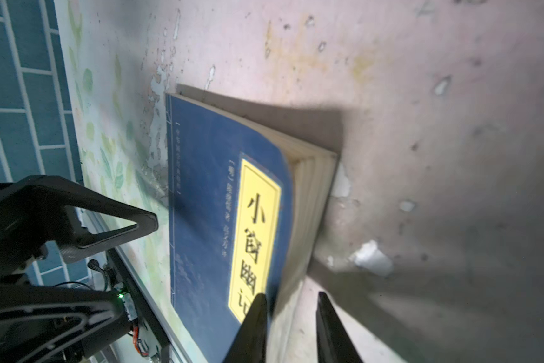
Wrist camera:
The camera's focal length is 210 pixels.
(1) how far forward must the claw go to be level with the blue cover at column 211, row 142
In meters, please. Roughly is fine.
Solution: about 0.04 m
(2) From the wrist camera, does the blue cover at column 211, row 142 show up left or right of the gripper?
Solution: left
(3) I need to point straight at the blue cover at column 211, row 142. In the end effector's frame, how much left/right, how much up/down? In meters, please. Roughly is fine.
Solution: 0.03 m left; 0.06 m up
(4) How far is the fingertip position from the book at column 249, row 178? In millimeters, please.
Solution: about 54 mm
